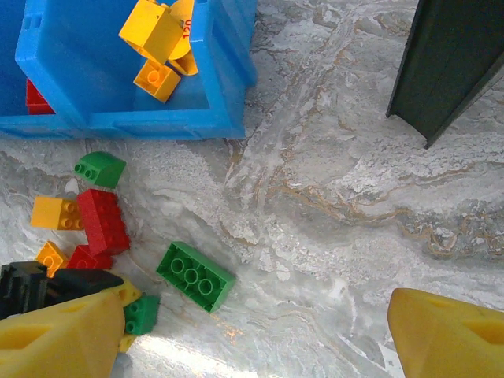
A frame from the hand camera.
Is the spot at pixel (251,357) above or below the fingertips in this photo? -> Below
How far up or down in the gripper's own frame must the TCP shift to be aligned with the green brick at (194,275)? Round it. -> 11 cm down
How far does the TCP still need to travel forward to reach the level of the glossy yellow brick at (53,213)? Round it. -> 20 cm
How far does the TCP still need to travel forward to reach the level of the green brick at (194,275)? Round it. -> 14 cm
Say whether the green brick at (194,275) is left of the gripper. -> Yes
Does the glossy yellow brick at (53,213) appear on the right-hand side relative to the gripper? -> No
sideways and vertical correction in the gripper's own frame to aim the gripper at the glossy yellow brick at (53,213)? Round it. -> 20 cm to the left; 8 cm down
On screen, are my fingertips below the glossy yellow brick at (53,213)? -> Yes
